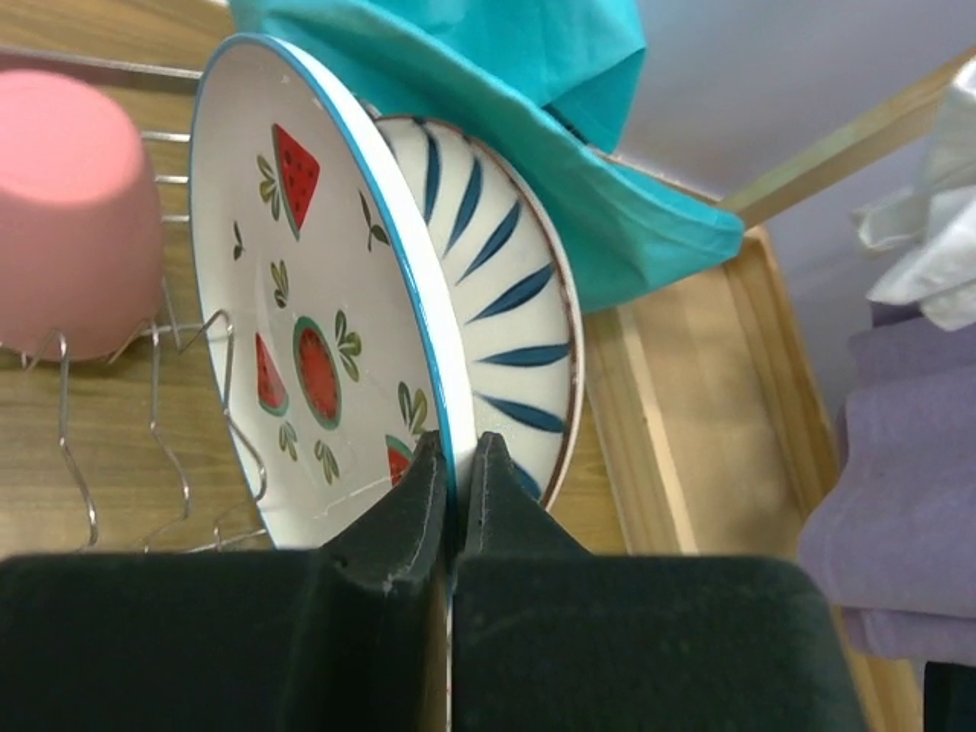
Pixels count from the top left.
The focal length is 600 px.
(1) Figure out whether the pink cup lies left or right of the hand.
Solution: Left.
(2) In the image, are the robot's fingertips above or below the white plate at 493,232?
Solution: Below.
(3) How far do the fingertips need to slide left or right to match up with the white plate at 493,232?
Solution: Right: 7 mm.
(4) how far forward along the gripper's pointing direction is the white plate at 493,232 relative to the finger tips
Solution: ~99 mm.
